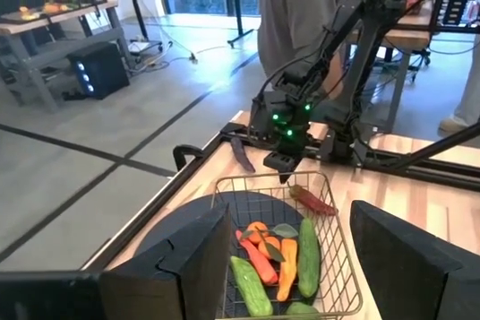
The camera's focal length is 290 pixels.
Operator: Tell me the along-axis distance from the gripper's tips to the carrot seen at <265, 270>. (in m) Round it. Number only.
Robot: 0.33
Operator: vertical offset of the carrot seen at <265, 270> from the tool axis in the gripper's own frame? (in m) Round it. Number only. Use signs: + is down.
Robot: 0.30
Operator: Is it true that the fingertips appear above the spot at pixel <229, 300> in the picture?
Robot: yes
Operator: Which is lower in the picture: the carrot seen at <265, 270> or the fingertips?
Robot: the carrot seen at <265, 270>
